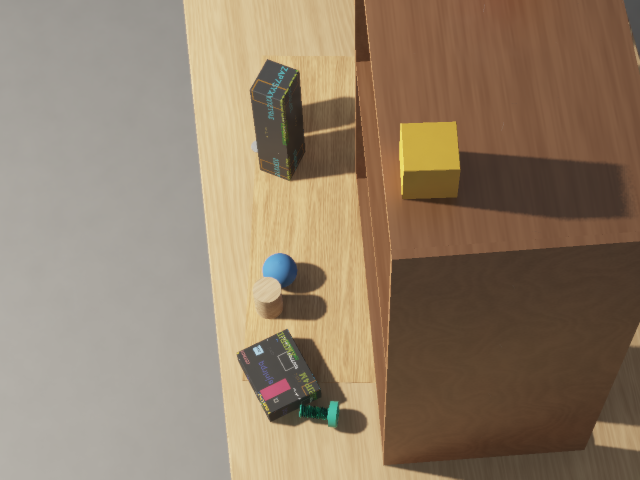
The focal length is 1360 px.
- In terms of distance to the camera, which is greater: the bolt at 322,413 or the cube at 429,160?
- the bolt
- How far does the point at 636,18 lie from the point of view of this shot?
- 2.76m
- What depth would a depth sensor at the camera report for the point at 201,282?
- 2.51m
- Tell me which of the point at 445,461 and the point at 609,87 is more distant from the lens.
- the point at 445,461
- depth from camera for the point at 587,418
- 1.48m
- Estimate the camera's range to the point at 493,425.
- 1.48m
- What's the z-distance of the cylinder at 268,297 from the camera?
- 1.63m
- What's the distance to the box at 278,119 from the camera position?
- 1.63m
